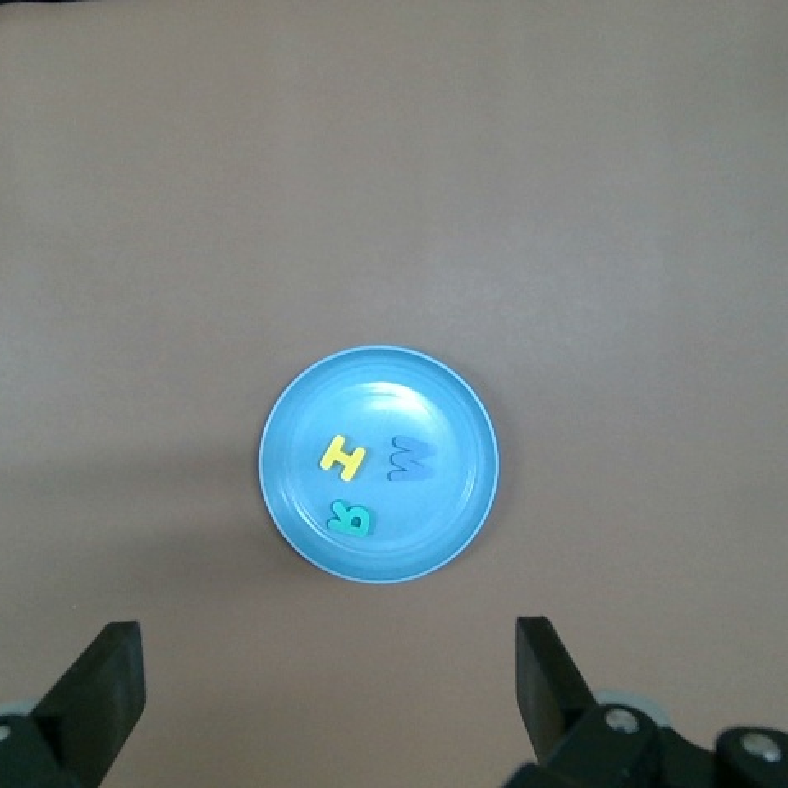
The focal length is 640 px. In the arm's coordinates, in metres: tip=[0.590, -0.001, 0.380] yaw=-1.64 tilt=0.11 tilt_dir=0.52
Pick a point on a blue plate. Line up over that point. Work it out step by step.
Blue plate: pixel (378, 447)
Spot straight below the gripper: (383, 455)
Error right in the image ~ -0.005 m
Error up in the image ~ 0.008 m
Image right, in the arm's axes = (cos(yaw), sin(yaw)) = (cos(-1.64), sin(-1.64)) = (-0.069, -0.998)
Image up, in the arm's axes = (-sin(yaw), cos(yaw)) = (0.998, -0.069)
Move = error right * image right + error up * image up = -0.005 * (-0.069, -0.998) + 0.008 * (0.998, -0.069) = (0.008, 0.004) m
New position = tip + move = (0.590, -0.001) + (0.008, 0.004) = (0.598, 0.003) m
Length of the move = sqrt(0.008**2 + 0.004**2) = 0.009 m
Lined up to begin with (within 0.02 m)? 0.009 < 0.02, so yes
